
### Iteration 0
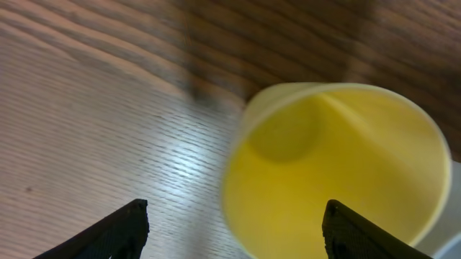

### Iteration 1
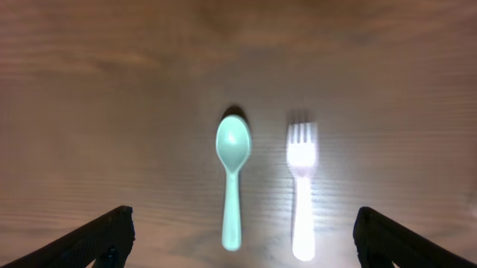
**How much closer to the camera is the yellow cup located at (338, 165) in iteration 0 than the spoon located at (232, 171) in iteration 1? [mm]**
110mm


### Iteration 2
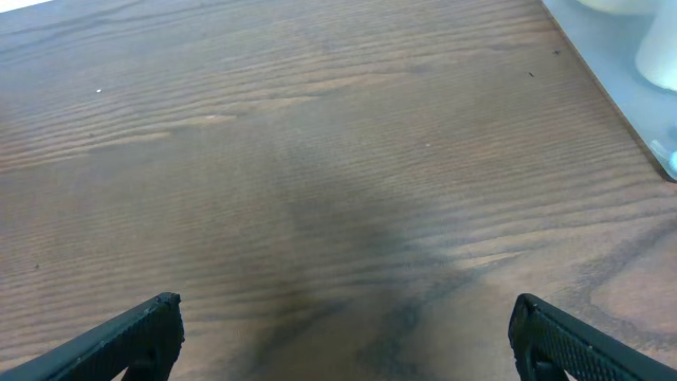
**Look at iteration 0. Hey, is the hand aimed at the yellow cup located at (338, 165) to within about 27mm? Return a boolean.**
False

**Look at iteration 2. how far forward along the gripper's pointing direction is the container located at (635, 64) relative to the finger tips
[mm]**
About 225mm

